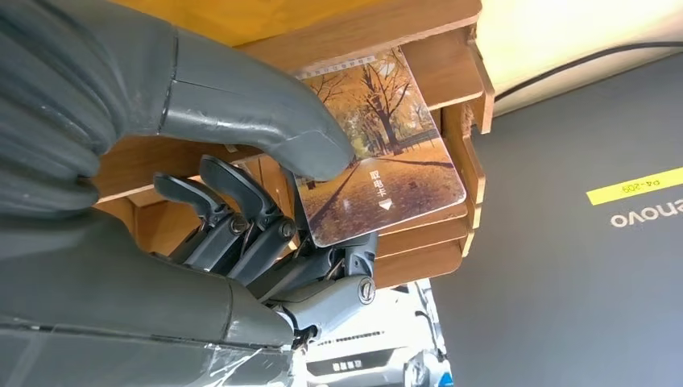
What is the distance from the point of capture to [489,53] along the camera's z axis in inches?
10.39
